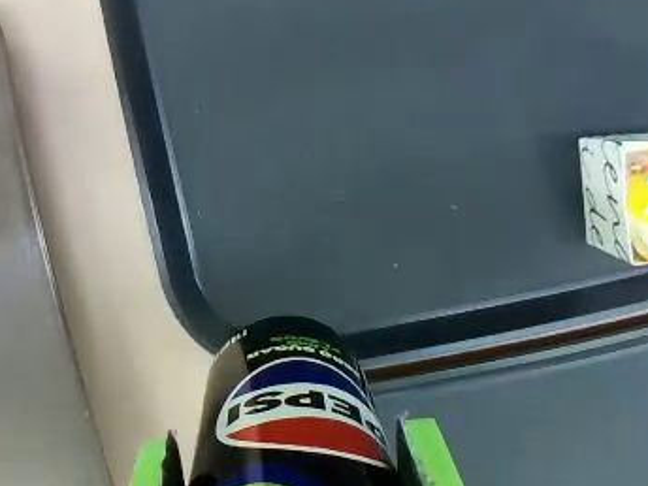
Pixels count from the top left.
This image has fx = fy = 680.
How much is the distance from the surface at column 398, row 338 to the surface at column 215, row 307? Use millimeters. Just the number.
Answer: 89
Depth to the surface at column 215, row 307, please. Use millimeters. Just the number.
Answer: 324
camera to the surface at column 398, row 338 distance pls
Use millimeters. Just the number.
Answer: 327
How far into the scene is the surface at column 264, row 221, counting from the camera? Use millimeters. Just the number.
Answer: 317
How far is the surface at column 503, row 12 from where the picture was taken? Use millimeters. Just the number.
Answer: 300
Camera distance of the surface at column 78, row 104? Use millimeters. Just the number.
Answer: 309
